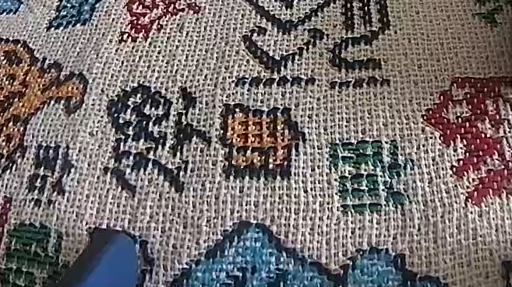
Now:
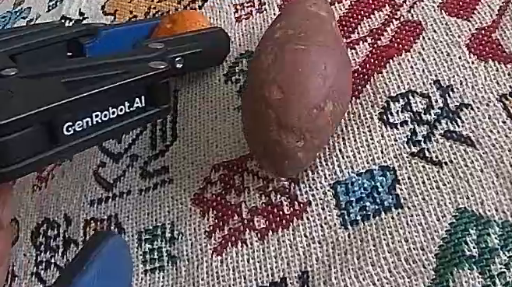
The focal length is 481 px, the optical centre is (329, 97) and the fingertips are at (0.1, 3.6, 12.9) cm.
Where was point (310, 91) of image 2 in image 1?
out of view
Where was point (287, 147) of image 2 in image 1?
out of view
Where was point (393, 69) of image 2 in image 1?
out of view
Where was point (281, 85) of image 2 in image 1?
out of view
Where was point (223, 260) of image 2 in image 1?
[482, 213]
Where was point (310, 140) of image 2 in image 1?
out of view
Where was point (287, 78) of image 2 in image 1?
out of view
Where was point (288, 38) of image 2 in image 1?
out of view
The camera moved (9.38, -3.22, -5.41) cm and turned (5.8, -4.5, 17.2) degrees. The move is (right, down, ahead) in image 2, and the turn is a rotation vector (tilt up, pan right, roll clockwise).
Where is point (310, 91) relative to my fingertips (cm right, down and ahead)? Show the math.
Same point in image 1: out of view, so can't triangulate
Depth ≈ 16.7 cm
Right of the camera = (x − centre x) × depth / focal length = (310 − 329) × 16.7 / 481 = -0.7 cm
Down from the camera = (y − centre y) × depth / focal length = (91 − 97) × 16.7 / 481 = -0.2 cm
From the fingertips = (right, down, depth) − fingertips = (-0.7, -0.2, 16.7) − (0.1, 3.6, 12.9) = (-0.8, -3.8, 3.8) cm
Between the fingers? no
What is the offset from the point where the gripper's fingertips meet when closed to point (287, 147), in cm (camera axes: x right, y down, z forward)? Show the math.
Same point in image 1: out of view, so can't triangulate
Depth ≈ 16.4 cm
Right of the camera = (x − centre x) × depth / focal length = (287 − 329) × 16.4 / 481 = -1.4 cm
Down from the camera = (y − centre y) × depth / focal length = (147 − 97) × 16.4 / 481 = 1.7 cm
From the fingertips = (right, down, depth) − fingertips = (-1.4, 1.7, 16.4) − (0.1, 3.6, 12.9) = (-1.5, -1.9, 3.5) cm
Between the fingers? no
